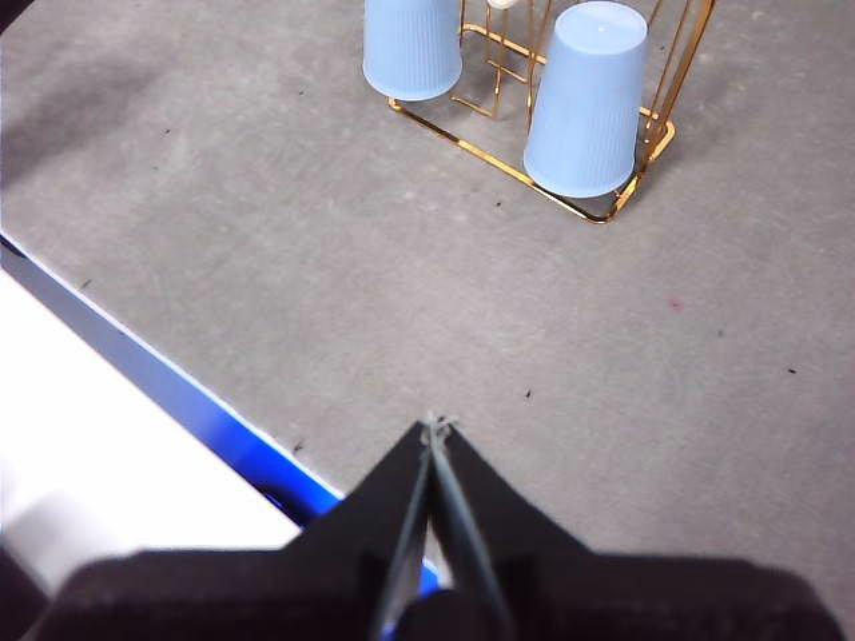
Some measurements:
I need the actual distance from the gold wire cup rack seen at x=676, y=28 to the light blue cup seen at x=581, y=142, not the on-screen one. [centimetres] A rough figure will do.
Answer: 27 centimetres
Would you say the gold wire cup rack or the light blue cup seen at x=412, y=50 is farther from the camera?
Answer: the gold wire cup rack
